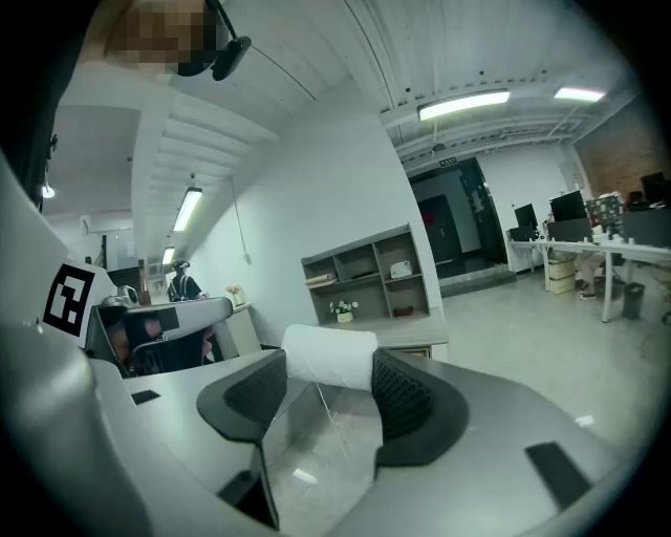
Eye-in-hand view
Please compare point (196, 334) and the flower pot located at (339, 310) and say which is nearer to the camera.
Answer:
Should be point (196, 334).
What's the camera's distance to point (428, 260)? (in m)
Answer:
Close to 0.948 m.
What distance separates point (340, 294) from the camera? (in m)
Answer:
That's 1.295 m.
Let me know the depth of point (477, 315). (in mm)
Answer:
I'd say 1719 mm.
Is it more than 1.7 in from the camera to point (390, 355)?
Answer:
Yes.
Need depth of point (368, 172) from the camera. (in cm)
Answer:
Somewhere near 103.0 cm.
